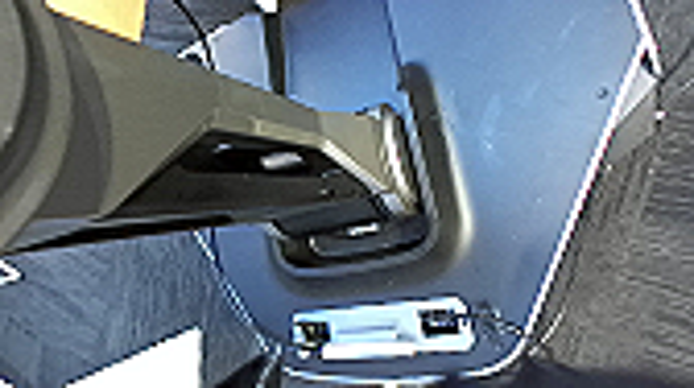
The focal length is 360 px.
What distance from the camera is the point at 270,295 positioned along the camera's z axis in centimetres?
51.0

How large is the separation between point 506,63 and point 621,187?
333 millimetres

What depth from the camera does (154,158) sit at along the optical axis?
0.16 metres

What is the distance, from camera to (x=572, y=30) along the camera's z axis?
0.38 metres

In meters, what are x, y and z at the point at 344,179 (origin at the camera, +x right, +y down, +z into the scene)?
(0.007, -0.016, 0.326)

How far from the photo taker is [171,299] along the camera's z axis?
101.9 centimetres

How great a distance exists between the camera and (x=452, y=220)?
40.8 cm

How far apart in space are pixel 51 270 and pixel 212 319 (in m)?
0.76

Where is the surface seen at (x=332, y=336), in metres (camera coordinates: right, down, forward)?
(-0.006, 0.177, 0.457)

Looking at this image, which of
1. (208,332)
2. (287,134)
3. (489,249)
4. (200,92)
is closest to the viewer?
(200,92)

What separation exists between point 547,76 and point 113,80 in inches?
15.78

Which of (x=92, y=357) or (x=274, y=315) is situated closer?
(x=274, y=315)

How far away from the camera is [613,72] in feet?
1.17

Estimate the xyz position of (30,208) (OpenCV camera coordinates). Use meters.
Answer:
(-0.078, 0.003, 0.092)

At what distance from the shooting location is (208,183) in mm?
190

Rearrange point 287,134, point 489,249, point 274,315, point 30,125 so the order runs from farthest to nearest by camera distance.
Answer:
point 274,315, point 489,249, point 287,134, point 30,125

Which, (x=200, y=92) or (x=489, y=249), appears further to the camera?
(x=489, y=249)

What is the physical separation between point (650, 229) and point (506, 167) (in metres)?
0.34

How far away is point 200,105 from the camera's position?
18.7 centimetres

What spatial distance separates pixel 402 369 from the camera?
42.0 cm

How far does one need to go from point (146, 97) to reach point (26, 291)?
1.66 meters

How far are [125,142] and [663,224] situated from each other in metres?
0.70

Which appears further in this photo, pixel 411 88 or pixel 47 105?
pixel 411 88
